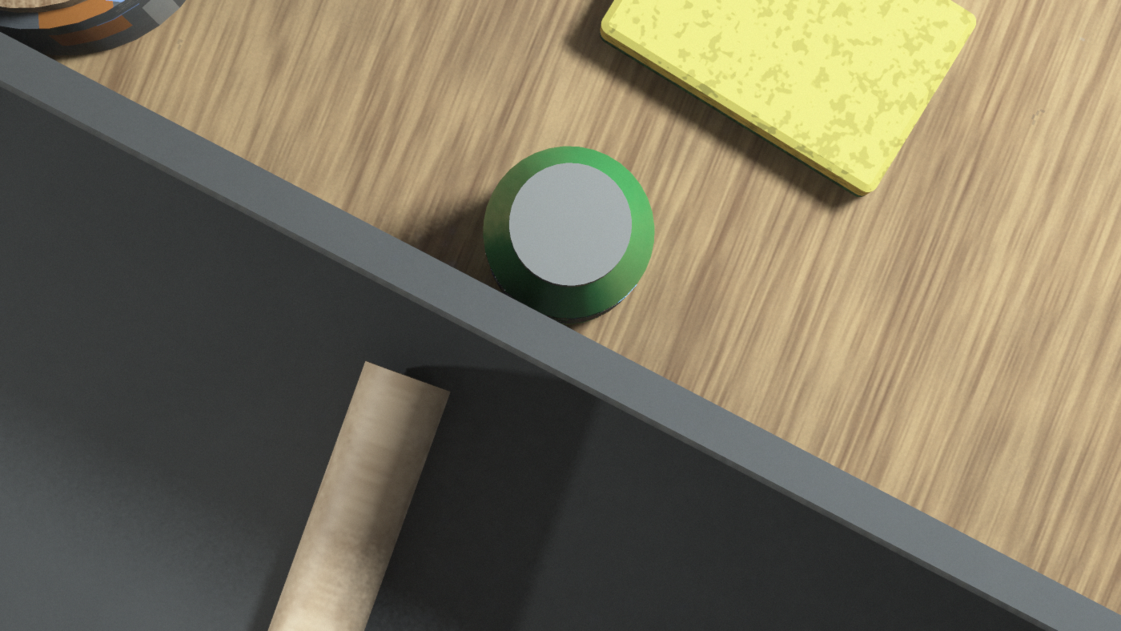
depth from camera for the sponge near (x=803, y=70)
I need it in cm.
About 95.7 centimeters
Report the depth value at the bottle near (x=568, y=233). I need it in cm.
About 85.3 centimeters
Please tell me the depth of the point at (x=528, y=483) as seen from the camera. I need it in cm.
About 97.8 centimeters
